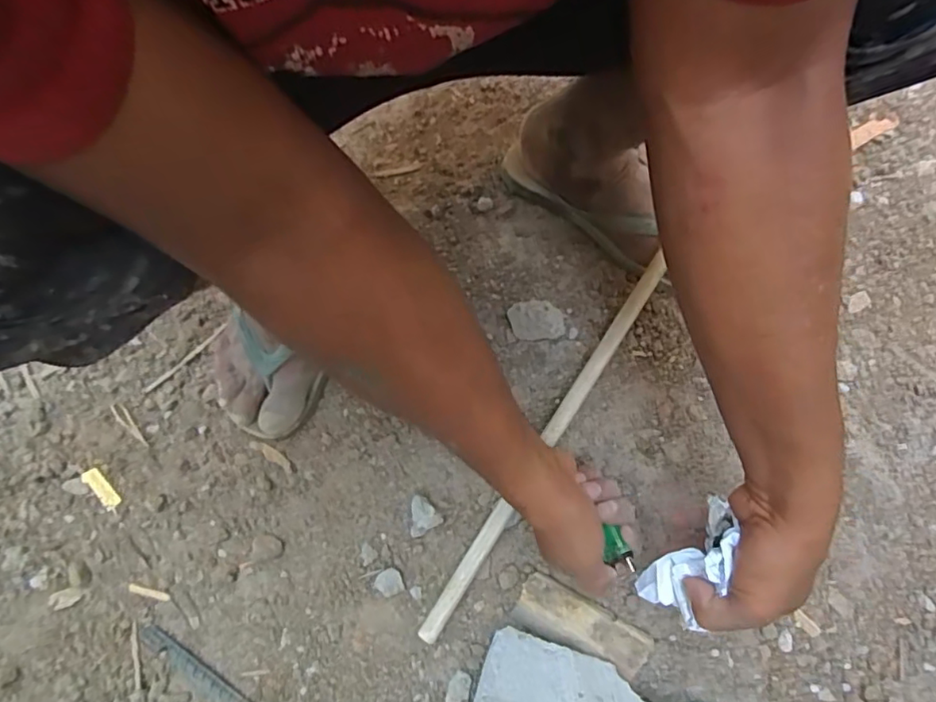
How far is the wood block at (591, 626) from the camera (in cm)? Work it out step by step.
Edges: (520, 592), (643, 665)
Actual size ~ 12.0 cm
Apparent size = sqrt((643 - 520)**2 + (665 - 592)**2) = 143 px
Focal length ~ 580 px
Depth = focal length * actual size / apparent size = 580 * 12.0 / 143 = 48.7 cm
